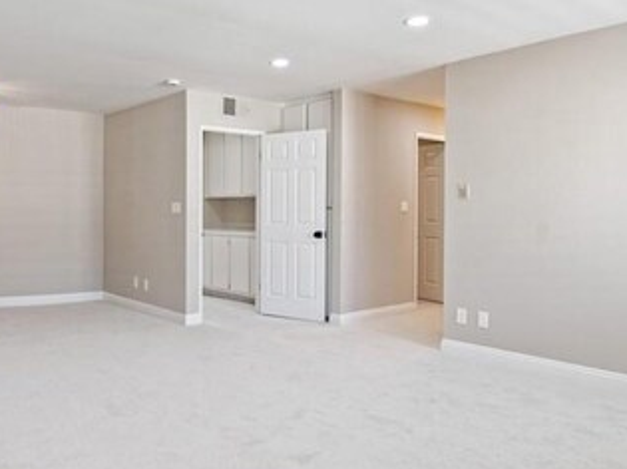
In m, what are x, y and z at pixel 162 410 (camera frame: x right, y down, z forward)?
(-0.89, 1.02, 3.45)

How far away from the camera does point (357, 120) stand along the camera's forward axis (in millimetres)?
6388

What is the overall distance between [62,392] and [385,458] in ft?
6.80

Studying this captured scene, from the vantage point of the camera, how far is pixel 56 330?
220 inches

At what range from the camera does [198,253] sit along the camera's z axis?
625 cm

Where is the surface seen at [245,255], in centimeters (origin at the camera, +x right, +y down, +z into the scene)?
(-91, 27, 777)

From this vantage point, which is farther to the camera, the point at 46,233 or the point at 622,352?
the point at 46,233

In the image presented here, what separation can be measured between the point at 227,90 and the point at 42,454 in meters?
4.33

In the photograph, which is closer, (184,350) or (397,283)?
(184,350)

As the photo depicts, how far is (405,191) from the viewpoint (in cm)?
698

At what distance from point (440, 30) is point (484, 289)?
2063mm

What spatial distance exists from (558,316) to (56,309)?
5273mm

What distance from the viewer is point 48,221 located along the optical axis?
23.7ft

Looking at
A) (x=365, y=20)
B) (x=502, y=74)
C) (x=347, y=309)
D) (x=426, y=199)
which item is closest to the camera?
(x=365, y=20)

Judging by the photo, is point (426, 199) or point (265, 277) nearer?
point (265, 277)

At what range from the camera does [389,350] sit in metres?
5.21

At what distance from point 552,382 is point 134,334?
3502 mm

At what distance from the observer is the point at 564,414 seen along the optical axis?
3.73m

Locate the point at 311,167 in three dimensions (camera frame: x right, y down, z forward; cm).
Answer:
(-5, -71, 642)

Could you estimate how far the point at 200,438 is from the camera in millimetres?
3044

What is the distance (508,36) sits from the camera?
450cm

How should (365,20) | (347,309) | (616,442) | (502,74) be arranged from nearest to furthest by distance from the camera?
1. (616,442)
2. (365,20)
3. (502,74)
4. (347,309)

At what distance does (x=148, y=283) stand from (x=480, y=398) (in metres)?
4.09
